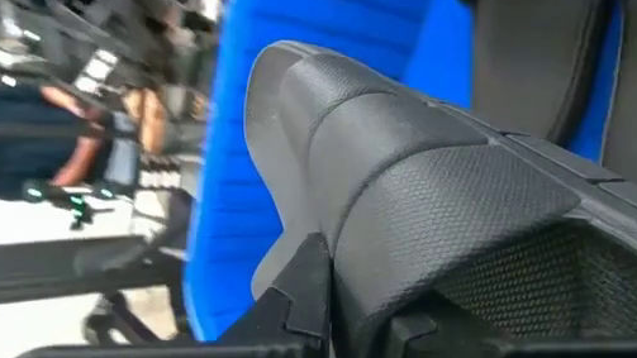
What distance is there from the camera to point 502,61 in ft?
1.059

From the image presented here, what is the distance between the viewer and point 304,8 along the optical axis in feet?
1.235

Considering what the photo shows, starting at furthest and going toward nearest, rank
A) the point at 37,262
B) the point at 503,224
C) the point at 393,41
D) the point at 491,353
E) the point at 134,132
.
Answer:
the point at 37,262
the point at 134,132
the point at 393,41
the point at 503,224
the point at 491,353

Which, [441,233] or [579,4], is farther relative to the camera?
[579,4]

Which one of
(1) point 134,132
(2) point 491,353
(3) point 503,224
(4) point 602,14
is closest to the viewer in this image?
(2) point 491,353

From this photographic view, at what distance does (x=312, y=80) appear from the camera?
0.140 meters

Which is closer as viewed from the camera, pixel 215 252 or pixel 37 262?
pixel 215 252

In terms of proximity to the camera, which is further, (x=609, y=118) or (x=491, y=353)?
(x=609, y=118)

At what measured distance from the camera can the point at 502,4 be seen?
318mm

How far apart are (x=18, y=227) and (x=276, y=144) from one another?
3684mm

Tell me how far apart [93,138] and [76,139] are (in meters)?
0.086

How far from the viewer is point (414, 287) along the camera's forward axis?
71 millimetres

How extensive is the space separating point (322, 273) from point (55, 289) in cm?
69.0

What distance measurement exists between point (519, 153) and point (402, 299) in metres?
0.047

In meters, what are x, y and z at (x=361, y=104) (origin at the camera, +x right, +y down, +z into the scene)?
(0.012, -0.021, 0.117)

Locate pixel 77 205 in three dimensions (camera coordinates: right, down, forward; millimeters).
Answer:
(-1097, 121, 1842)

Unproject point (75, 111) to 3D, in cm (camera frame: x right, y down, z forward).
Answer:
(-104.9, -28.9, 174.2)

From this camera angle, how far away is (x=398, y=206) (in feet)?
0.274

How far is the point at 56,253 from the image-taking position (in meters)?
3.017

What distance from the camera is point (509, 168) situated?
8.7cm

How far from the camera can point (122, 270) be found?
0.667 m

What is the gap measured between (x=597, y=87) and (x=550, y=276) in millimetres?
260

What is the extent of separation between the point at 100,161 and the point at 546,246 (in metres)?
1.969
